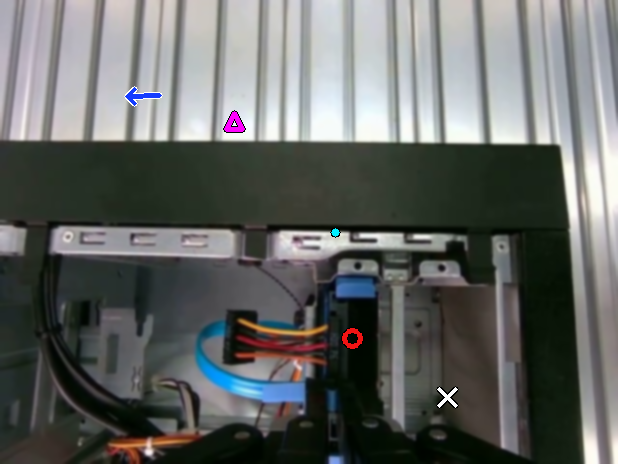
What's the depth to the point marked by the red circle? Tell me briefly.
164 millimeters or so.
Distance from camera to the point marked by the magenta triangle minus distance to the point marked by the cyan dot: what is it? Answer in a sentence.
Depth difference is 189 millimeters.
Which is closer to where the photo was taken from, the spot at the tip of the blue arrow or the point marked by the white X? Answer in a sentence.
The point marked by the white X is in front.
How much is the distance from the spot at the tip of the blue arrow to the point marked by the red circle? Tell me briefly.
319 millimeters
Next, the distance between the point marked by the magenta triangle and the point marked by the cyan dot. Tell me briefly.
Estimated: 229 millimeters.
